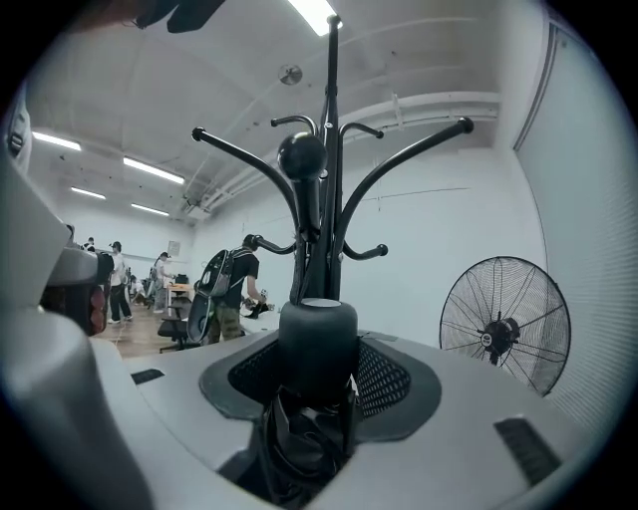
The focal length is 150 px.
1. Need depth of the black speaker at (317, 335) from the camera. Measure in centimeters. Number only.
8.2
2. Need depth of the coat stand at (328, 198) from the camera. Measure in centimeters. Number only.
17.0
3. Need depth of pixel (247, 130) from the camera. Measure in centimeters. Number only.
206.8
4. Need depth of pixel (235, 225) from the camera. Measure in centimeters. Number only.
290.0
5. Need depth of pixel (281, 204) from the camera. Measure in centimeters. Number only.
221.4
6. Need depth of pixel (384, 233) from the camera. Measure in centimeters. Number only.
136.2
